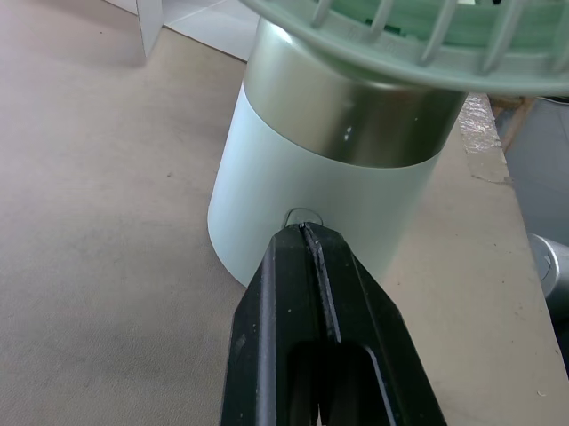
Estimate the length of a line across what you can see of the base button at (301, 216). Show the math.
Actual size ≈ 1.0 cm
Endpoints: (285, 218), (319, 215)
Size in the image = √((319 − 285)² + (218 − 215)²) = 34 px
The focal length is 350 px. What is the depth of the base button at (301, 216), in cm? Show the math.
Depth = focal length × actual size / size in the image = 350 × 1.0 / 34 = 10.3 cm
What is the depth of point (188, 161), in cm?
16.7
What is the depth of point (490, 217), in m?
0.17
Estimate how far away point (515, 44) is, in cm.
6.5
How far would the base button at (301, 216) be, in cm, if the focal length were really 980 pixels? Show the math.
Depth = focal length × actual size / size in the image = 980 × 1.0 / 34 = 28.8 cm
